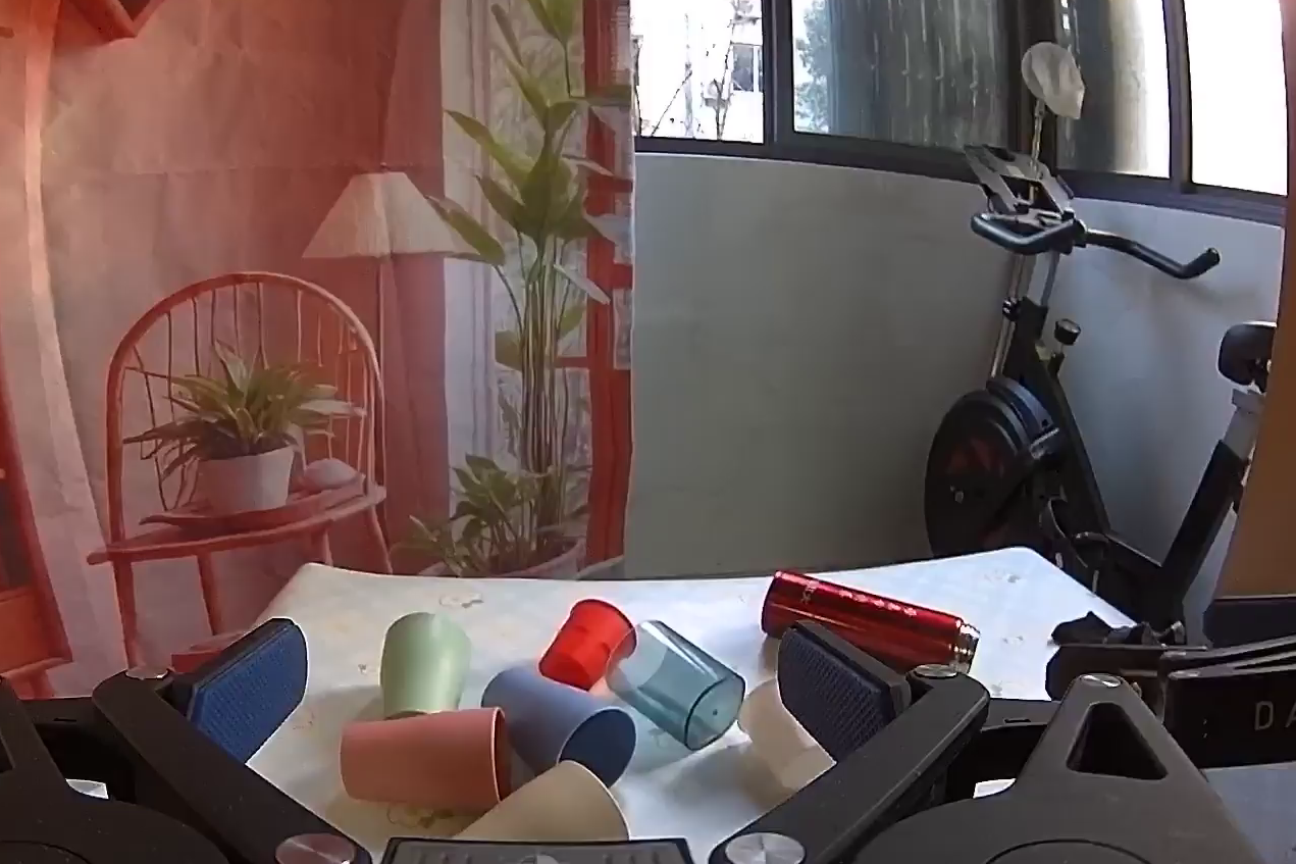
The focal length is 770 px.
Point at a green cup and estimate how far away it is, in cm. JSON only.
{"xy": [426, 649], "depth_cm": 56.1}
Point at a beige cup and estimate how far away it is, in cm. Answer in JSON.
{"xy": [567, 805], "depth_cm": 39.5}
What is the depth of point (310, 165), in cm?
94.4
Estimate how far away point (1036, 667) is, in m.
0.578
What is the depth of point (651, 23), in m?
1.520
